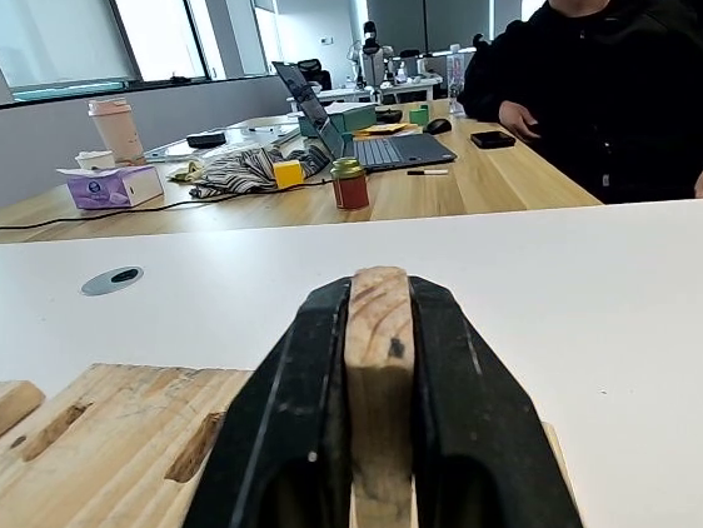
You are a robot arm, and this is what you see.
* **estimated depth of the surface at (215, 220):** 61.5 centimeters
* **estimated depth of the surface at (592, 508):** 15.1 centimeters
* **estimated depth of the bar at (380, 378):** 6.3 centimeters
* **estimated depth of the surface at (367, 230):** 45.9 centimeters
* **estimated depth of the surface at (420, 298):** 7.6 centimeters
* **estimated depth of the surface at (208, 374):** 22.5 centimeters
